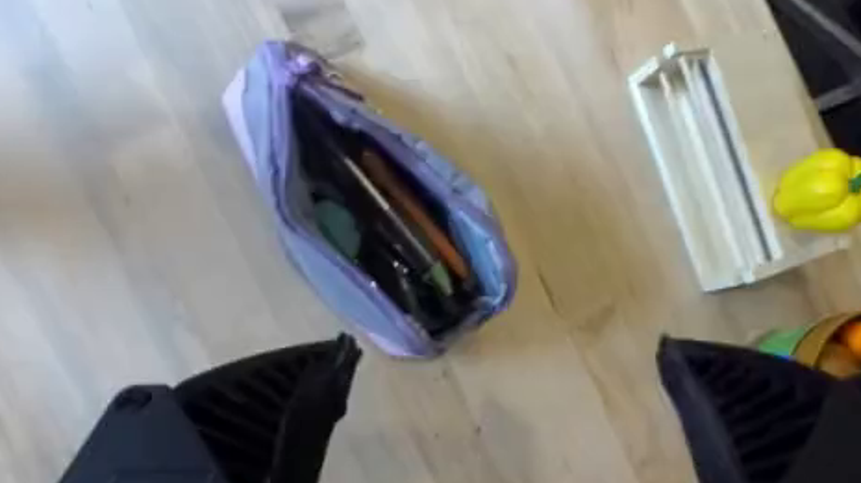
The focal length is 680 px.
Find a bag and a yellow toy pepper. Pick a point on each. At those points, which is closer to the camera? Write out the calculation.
Bag: at (371, 204), depth ~ 42.4 cm
Yellow toy pepper: at (824, 189), depth ~ 46.8 cm
Comparison: 42.4 < 46.8
Closer: bag
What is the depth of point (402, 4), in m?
0.49
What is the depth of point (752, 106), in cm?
51.4
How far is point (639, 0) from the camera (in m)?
0.56
